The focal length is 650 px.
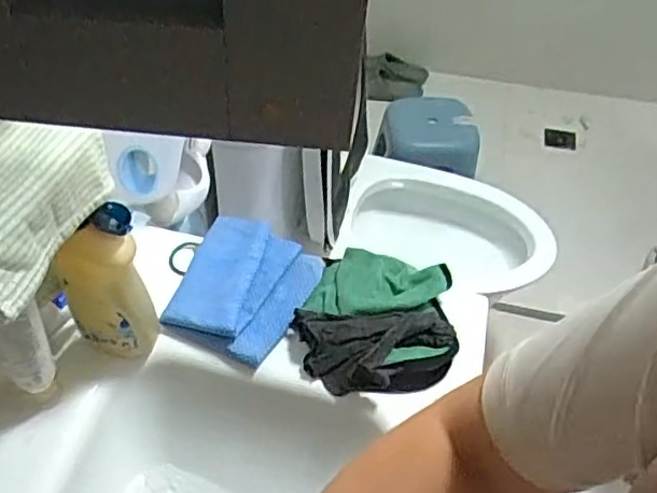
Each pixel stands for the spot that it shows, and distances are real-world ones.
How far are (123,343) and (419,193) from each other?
872 mm

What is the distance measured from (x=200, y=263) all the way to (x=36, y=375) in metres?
0.217

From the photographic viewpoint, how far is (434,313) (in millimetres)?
662

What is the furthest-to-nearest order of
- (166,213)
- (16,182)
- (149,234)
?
(166,213), (149,234), (16,182)

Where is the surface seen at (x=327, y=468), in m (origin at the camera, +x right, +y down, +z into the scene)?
(-0.002, 0.220, 0.631)

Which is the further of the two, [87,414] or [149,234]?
[149,234]

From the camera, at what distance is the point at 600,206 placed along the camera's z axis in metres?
1.986

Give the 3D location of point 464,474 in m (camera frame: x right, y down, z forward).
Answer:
(0.073, 0.125, 0.359)

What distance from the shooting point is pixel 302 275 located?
0.692 m

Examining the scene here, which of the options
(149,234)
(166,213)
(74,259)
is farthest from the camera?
(166,213)

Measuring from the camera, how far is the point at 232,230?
72.3 centimetres

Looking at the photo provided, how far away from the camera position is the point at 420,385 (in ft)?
2.056

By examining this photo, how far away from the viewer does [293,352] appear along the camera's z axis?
639 millimetres

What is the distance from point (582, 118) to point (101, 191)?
63.80 inches

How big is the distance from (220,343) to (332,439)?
0.472 ft

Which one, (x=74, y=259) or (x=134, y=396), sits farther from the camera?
(x=134, y=396)

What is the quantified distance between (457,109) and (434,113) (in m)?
0.115

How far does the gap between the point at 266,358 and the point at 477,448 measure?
303mm

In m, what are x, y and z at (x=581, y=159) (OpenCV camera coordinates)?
(0.688, -0.234, 1.918)

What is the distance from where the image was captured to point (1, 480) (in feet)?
1.788

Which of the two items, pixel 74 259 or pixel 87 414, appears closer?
pixel 74 259

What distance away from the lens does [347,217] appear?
53.96 inches

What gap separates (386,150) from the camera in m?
1.554
